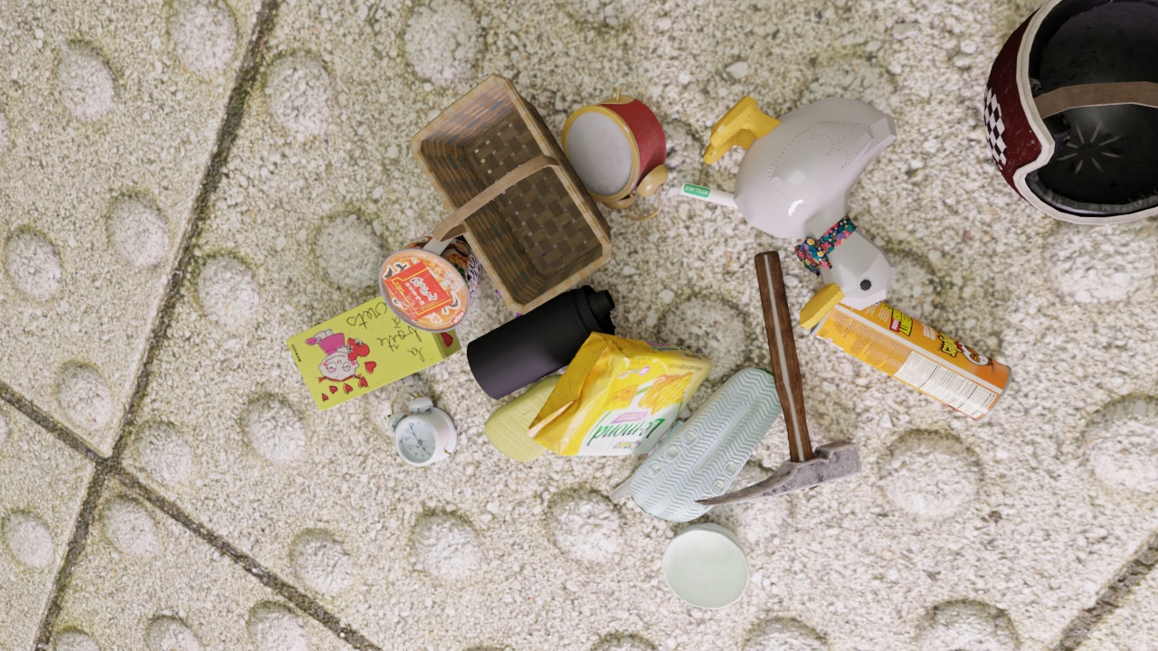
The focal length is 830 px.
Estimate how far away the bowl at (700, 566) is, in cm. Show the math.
Edges: (661, 568), (748, 568)
Actual size parallel to the image plane ~ 11.8 cm
Size in the image = 748 - 661 = 87 px
Distance = focal length * actual size / size in the image = 830 * 11.8 / 87 = 112.6 cm
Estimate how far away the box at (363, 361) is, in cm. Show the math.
Edges: (310, 393), (455, 331)
Actual size parallel to the image plane ~ 22.6 cm
Size in the image = sqrt((455 - 310)**2 + (393 - 331)**2) = 158 px
Distance = focal length * actual size / size in the image = 830 * 22.6 / 158 = 118.7 cm
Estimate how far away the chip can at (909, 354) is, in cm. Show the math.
Edges: (830, 310), (999, 397)
Actual size parallel to the image plane ~ 22.5 cm
Size in the image = sqrt((999 - 830)**2 + (397 - 310)**2) = 190 px
Distance = focal length * actual size / size in the image = 830 * 22.5 / 190 = 98.3 cm
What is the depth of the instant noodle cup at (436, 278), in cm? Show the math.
Edges: (378, 277), (480, 277)
Actual size parallel to the image plane ~ 13.4 cm
Size in the image = 480 - 378 = 102 px
Distance = focal length * actual size / size in the image = 830 * 13.4 / 102 = 109.0 cm
